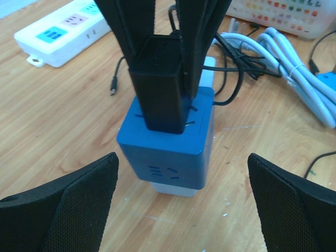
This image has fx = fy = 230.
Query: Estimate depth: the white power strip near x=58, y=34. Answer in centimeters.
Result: The white power strip near x=58, y=34 appears at a camera distance of 31.8 centimeters.
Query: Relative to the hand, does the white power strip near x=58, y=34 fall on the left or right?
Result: With the gripper as reference, the white power strip near x=58, y=34 sits to the left.
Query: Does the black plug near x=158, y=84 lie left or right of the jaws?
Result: Relative to the gripper, the black plug near x=158, y=84 is on the left.
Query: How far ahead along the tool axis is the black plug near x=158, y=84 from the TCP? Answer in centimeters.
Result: Along the gripper's pointing direction, the black plug near x=158, y=84 lies ahead of the fingertips by 0.8 centimeters.
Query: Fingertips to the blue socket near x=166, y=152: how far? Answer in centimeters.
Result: The straight-line distance between the gripper tips and the blue socket near x=166, y=152 is 1.5 centimeters.
